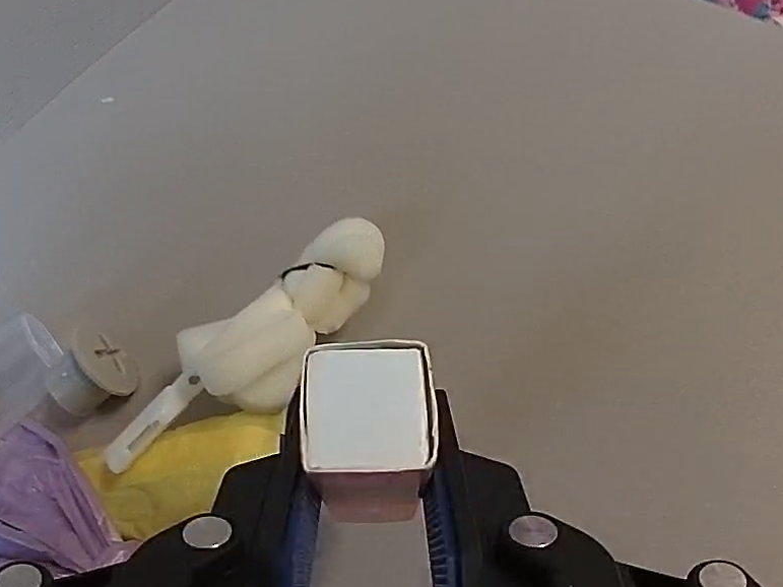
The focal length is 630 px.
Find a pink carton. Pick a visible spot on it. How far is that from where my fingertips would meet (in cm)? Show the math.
Where the fingertips would meet: at (378, 431), depth ≈ 12.9 cm
Pink carton: at (368, 440), depth ≈ 9.3 cm
Forward = object depth - fingertip depth = 9.3 - 12.9 = -3.6 cm
Right of the fingertips ≈ -0.2 cm
Down from the fingertips ≈ -0.9 cm
Straight-line distance = √(forward² + right² + down²) = √((-3.6)² + (-0.2)² + (-0.9)²) = 3.7 cm
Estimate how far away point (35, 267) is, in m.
0.28
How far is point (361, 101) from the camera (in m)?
0.28
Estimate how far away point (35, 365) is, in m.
0.22
